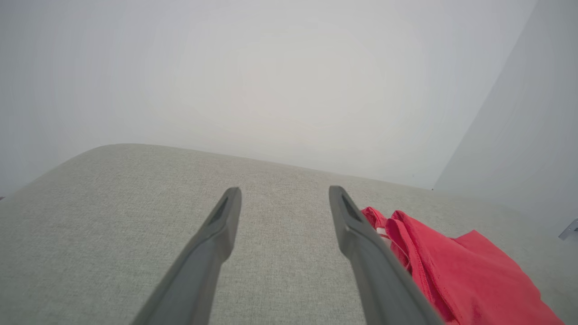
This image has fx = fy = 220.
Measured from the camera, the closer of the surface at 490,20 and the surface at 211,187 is the surface at 211,187.
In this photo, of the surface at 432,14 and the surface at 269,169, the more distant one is the surface at 432,14.
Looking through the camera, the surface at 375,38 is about 56 cm away.
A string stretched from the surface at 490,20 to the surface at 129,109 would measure 100 cm.
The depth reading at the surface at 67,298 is 18 cm.
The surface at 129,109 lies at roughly 60 cm from the camera.
